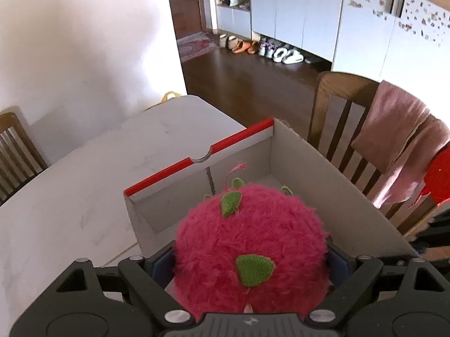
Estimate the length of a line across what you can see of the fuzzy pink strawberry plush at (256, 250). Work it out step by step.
True size ≈ 7.8 cm
Edge pixels: (174, 252), (327, 249)
Size in pixels = √((327 − 174)² + (252 − 249)²) = 153 px
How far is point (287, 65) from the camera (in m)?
2.07
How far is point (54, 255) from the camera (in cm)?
30.3
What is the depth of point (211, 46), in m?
2.35
